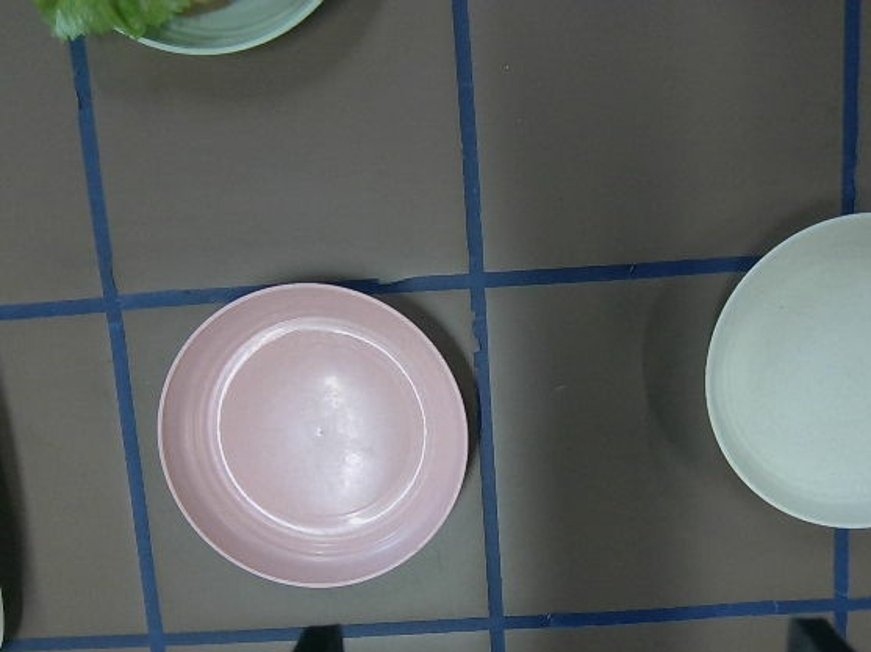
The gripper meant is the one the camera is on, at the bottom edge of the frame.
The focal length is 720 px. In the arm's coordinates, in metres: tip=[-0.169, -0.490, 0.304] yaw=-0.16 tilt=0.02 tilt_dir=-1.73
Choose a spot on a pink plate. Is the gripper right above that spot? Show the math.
Pink plate: at (315, 441)
Where the gripper would land: (526, 400)
Error right in the image ≈ -0.144 m
Error up in the image ≈ -0.025 m
Image right, in the arm's axes = (cos(yaw), sin(yaw)) = (cos(-0.16), sin(-0.16)) = (0.987, -0.159)
Image up, in the arm's axes = (-sin(yaw), cos(yaw)) = (0.159, 0.987)
Move = error right * image right + error up * image up = -0.144 * (0.987, -0.159) + (-0.025) * (0.159, 0.987) = (-0.146, -0.002) m
Target = tip + move = (-0.169, -0.490) + (-0.146, -0.002) = (-0.315, -0.492) m
Distance to move = sqrt((-0.146)^2 + (-0.002)^2) = 0.146 m
Lined up (within 0.02 m)? 0.146 >= 0.02, so no
